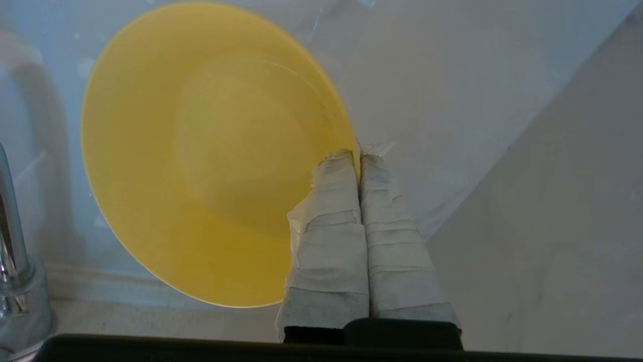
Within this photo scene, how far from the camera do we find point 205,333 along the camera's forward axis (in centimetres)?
42.5

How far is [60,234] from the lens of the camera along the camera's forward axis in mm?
348

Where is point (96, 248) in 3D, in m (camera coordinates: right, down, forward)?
(-0.255, 0.075, 0.362)

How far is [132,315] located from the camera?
402mm

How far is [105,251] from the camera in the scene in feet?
1.201

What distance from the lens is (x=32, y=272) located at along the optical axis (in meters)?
0.291

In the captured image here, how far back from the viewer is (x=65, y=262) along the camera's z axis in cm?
36.4

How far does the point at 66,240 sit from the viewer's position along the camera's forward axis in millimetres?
352

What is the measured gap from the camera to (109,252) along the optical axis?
0.366 metres

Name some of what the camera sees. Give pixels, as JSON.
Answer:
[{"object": "pale-yellow bowl", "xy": [211, 156]}]
